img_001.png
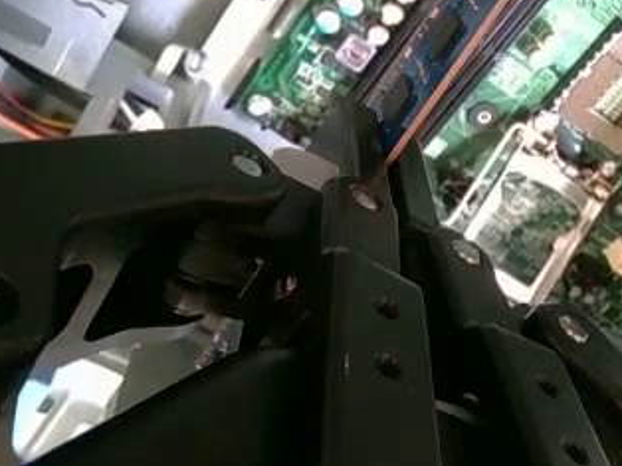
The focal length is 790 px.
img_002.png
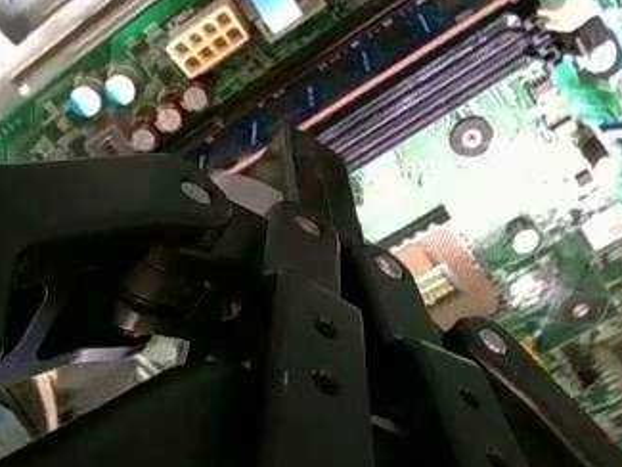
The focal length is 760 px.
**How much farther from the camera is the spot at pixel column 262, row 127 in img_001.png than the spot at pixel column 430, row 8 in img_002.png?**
13.6 cm.

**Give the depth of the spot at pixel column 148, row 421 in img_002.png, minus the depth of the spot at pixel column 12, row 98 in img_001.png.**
-20.2 cm.

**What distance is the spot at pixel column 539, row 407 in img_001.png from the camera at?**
8.6 cm.

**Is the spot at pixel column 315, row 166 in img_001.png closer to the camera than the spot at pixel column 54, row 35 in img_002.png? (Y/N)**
Y.

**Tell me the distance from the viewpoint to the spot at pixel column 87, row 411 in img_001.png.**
17.2 cm.

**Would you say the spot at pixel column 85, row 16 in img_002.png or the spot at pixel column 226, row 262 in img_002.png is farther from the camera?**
The spot at pixel column 85, row 16 in img_002.png.

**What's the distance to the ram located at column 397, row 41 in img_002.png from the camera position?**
16.8 cm.

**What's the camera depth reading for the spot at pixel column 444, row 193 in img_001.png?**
31.0 cm.

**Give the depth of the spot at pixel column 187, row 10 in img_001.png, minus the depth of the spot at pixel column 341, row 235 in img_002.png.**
15.7 cm.

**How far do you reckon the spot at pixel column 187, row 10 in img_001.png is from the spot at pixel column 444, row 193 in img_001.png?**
12.1 cm.

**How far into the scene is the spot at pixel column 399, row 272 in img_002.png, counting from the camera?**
12.8 cm.

